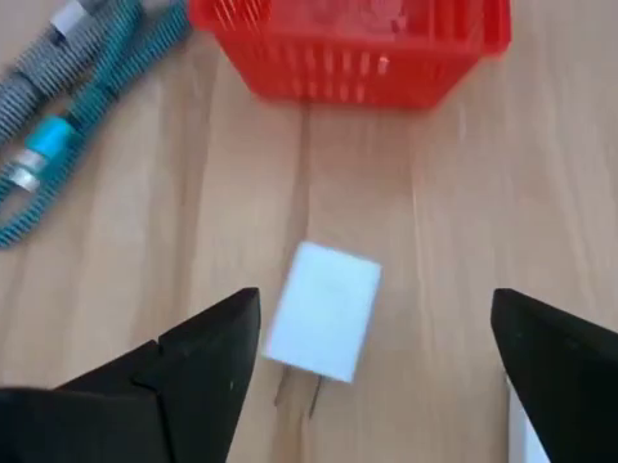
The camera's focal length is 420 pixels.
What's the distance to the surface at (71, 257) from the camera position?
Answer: 181 millimeters
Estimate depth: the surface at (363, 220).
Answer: 182 millimeters
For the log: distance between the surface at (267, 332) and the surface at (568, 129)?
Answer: 170 millimeters
